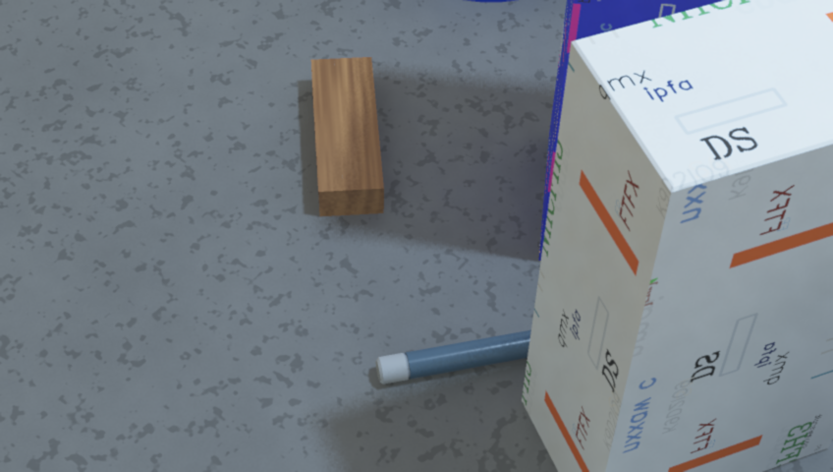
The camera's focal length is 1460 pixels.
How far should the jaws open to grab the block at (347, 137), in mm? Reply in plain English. To fit around the block at (347, 137), the fingers should spread 26 millimetres.
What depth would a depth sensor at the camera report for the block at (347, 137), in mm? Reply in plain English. Looking through the camera, the block at (347, 137) is about 603 millimetres away.
